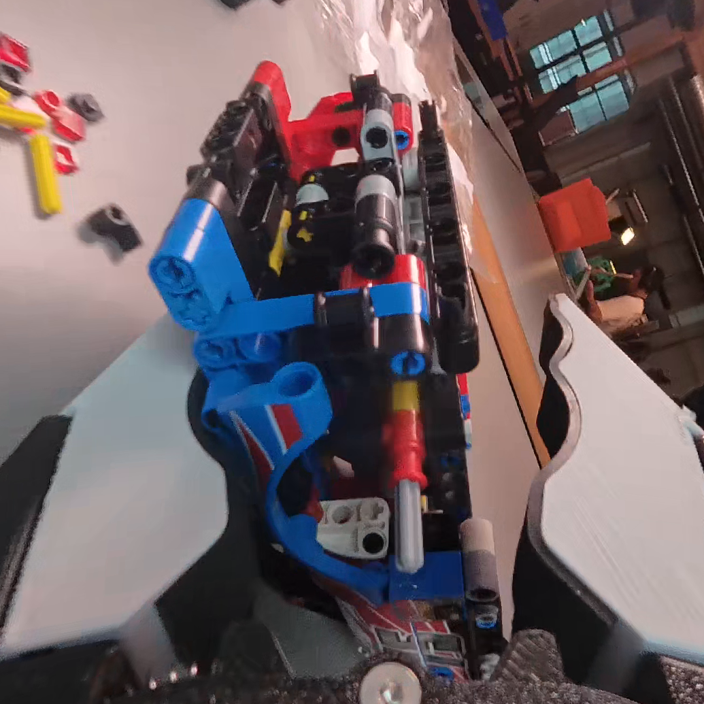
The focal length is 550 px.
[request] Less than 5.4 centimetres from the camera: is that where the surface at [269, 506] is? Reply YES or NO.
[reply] NO.
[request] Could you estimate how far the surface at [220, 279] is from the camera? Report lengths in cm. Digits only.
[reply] 9
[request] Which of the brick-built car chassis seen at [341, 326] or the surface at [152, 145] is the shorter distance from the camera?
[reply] brick-built car chassis seen at [341, 326]
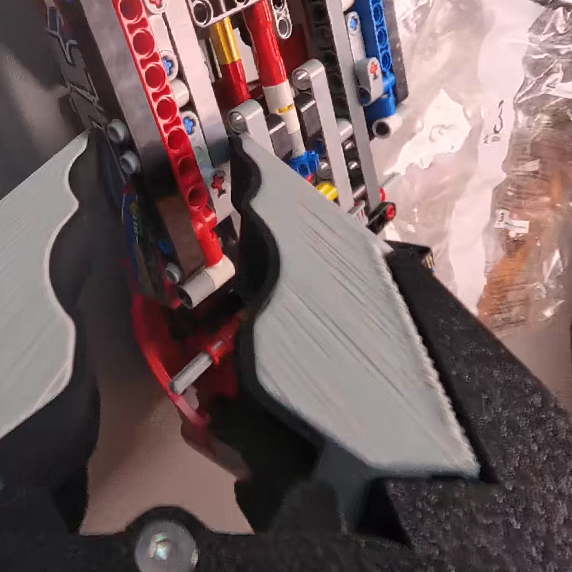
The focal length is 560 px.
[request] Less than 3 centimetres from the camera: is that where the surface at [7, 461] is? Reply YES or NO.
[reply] NO.
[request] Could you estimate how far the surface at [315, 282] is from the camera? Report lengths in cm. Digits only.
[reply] 9
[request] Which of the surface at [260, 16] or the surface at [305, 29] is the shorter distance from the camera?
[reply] surface at [260, 16]
